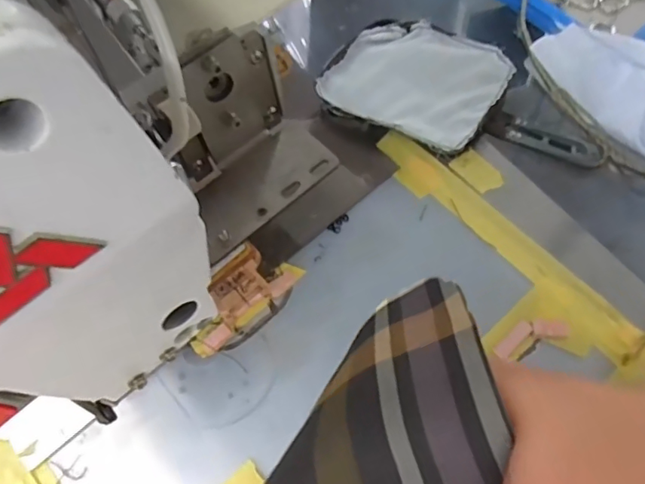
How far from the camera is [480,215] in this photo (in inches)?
14.75

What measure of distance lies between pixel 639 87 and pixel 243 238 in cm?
31.8

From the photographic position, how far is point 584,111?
398 mm

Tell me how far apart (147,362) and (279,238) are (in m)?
0.14

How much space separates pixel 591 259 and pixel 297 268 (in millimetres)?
204

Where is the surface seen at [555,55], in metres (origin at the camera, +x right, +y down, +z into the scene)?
(0.193, -0.154, 0.419)

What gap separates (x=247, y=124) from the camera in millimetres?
357

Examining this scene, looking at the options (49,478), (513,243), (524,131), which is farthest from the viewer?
(524,131)

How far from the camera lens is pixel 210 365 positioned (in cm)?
34.3

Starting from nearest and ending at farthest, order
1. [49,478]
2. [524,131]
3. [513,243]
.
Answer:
[49,478], [513,243], [524,131]

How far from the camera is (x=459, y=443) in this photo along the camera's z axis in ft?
0.48

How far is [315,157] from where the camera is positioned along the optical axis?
36.3 cm

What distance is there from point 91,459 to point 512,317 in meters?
0.28

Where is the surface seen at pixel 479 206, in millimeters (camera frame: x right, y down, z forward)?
(116, -26, 377)

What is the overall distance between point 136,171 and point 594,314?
0.30m

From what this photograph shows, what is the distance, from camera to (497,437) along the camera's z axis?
142 mm

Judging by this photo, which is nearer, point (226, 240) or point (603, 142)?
point (226, 240)

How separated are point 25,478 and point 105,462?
0.05 m

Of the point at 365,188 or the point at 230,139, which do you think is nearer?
the point at 230,139

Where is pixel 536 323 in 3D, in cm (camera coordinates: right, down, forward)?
(14.0, 5.4, 33.4)

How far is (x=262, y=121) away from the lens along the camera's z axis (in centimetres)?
36.6

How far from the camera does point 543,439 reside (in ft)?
0.48

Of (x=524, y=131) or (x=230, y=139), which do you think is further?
(x=524, y=131)
